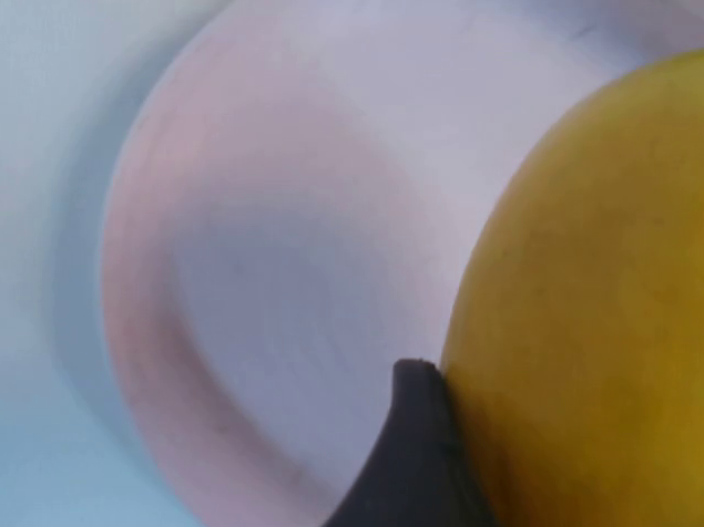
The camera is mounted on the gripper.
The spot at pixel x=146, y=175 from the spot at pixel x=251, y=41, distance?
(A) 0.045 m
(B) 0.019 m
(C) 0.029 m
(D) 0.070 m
A
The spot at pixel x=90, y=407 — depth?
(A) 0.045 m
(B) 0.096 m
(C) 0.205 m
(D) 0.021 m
C
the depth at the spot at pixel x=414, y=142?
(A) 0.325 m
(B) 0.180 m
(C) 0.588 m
B
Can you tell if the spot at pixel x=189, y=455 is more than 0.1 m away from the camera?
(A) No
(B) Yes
B
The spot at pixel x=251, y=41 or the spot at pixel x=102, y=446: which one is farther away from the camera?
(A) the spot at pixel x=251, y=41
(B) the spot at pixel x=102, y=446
B
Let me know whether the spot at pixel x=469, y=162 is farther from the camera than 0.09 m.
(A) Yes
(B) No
A
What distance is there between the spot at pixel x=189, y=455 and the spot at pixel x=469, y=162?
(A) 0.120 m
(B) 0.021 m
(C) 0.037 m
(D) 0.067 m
A
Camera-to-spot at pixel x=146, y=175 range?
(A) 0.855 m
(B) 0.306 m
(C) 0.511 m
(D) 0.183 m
D
